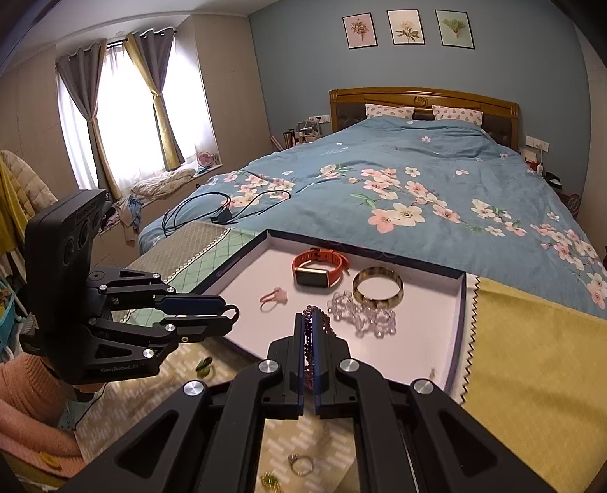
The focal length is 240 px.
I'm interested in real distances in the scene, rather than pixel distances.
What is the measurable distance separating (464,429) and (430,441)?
0.012m

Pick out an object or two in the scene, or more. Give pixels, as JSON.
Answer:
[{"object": "silver ring", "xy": [301, 464]}]

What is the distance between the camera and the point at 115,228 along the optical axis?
156.2 cm

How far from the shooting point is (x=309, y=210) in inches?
23.47

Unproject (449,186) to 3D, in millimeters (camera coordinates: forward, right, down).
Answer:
(727, 523, -223)

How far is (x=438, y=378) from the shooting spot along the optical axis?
6.59 inches

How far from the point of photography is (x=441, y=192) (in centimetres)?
68.8

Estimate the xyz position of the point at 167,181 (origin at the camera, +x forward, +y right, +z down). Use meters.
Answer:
(1.935, -1.275, -0.631)

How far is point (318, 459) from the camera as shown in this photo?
5.10 inches

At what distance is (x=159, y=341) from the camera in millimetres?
127

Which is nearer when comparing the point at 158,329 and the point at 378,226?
the point at 158,329

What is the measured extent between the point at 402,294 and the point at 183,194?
7.506 ft

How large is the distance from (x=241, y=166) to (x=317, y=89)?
1226 millimetres

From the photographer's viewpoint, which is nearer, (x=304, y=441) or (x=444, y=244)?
(x=304, y=441)

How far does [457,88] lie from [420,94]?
0.367m

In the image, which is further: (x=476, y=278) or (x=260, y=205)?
(x=260, y=205)

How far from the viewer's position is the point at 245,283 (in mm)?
322

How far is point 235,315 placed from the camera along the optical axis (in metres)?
0.186
